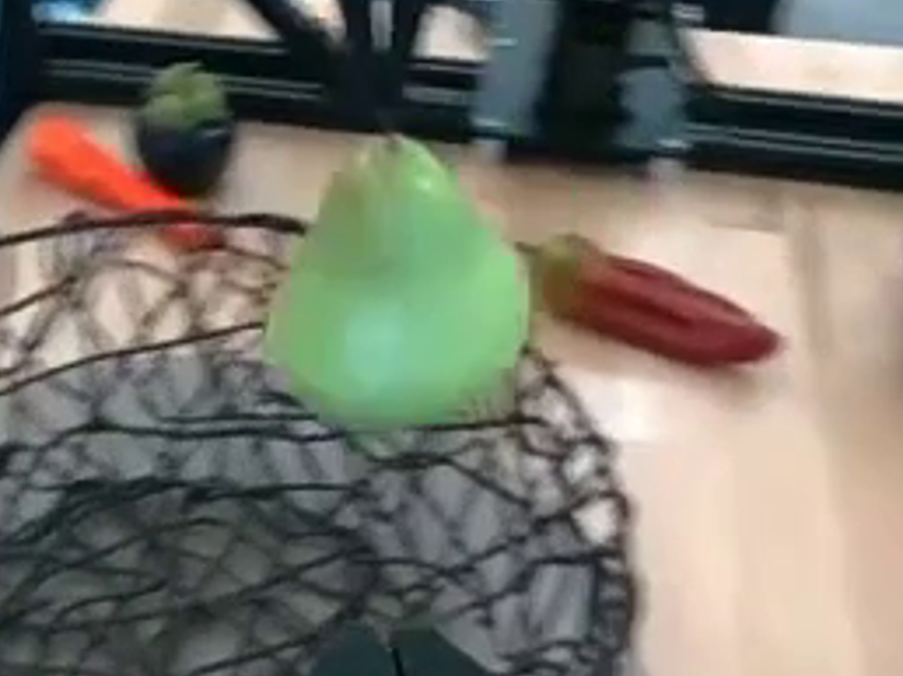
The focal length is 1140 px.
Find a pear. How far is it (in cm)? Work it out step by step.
Pixel: (404, 295)
Endpoints: (345, 426), (467, 193)
Size in pixels = √((467 − 345)² + (426 − 193)²) = 263 px
Actual size ≈ 7.2 cm
Depth = focal length × actual size ÷ size in pixels = 1140 × 7.2 ÷ 263 = 31.2 cm
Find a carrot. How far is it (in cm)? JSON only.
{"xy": [75, 162], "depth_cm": 67.0}
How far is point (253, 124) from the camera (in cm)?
73.3
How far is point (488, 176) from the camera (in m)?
0.687
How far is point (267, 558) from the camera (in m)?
0.478
